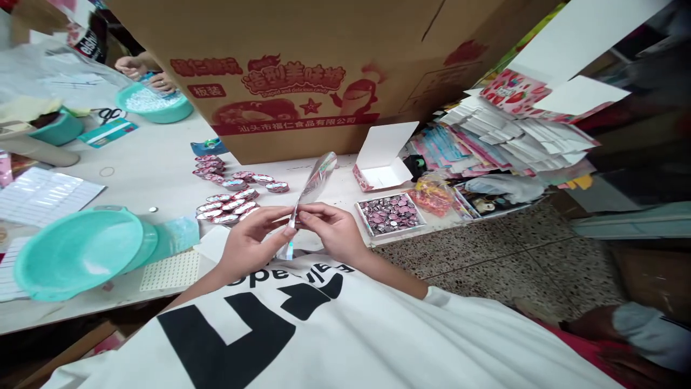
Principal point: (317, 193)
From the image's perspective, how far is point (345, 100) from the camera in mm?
500

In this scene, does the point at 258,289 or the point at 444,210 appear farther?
the point at 444,210

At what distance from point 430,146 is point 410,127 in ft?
0.752

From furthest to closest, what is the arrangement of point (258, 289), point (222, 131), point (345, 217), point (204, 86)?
point (222, 131), point (204, 86), point (345, 217), point (258, 289)

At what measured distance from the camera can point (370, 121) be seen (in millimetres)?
618

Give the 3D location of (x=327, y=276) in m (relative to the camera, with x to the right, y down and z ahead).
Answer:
(0.013, 0.138, 0.213)

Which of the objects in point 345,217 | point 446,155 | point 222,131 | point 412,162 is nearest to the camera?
point 345,217

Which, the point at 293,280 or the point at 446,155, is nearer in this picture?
the point at 293,280

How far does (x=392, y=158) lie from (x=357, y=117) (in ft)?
0.948

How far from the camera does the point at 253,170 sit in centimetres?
76.8

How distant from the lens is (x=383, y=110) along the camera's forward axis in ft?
1.882

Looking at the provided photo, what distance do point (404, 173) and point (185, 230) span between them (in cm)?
91.3

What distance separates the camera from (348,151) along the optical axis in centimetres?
79.2

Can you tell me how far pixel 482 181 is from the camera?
0.676m

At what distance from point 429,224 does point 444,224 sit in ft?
0.232

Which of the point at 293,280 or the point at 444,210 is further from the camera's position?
the point at 444,210

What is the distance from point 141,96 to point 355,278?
1.284 meters

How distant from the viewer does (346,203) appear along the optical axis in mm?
707

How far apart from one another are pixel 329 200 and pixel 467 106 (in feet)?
1.866

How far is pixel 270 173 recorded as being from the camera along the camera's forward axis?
2.503 ft

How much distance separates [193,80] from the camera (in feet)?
1.214

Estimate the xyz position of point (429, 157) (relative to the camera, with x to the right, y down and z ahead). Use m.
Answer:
(0.508, -0.216, 0.767)

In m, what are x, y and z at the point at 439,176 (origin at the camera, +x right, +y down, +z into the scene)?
(0.508, -0.091, 0.704)
